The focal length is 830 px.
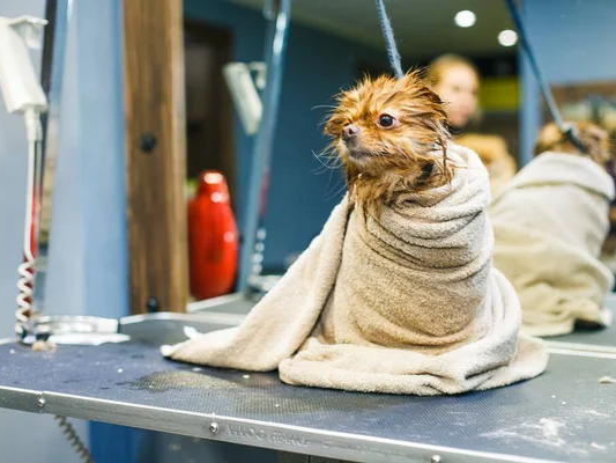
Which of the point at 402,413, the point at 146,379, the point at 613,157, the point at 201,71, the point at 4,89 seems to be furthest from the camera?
the point at 201,71

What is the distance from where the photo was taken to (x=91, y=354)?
1460mm

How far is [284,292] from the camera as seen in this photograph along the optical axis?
1312 mm

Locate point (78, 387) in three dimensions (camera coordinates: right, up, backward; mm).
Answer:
(-332, -224, -1203)

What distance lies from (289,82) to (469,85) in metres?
0.50

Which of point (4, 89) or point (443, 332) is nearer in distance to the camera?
point (443, 332)

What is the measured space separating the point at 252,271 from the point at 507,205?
2.49 feet

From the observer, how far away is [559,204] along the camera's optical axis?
5.83ft

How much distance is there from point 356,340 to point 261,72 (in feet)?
4.14

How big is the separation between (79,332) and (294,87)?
88 cm

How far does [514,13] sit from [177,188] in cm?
87

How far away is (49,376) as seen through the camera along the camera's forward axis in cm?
128

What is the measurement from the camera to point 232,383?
122 cm

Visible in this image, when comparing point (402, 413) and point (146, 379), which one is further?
point (146, 379)

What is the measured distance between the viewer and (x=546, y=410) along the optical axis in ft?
3.45

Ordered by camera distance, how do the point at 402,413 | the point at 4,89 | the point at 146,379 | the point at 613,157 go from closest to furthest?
the point at 402,413
the point at 146,379
the point at 4,89
the point at 613,157

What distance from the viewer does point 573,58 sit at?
1.89 m

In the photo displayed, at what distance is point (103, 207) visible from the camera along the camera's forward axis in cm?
188

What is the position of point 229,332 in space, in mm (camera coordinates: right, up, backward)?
(-127, -164, -1351)

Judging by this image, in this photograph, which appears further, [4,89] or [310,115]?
[310,115]

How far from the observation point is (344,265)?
1.21m

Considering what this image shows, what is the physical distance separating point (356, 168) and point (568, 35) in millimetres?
964

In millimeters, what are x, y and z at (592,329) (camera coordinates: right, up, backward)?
(573, -197, -1671)
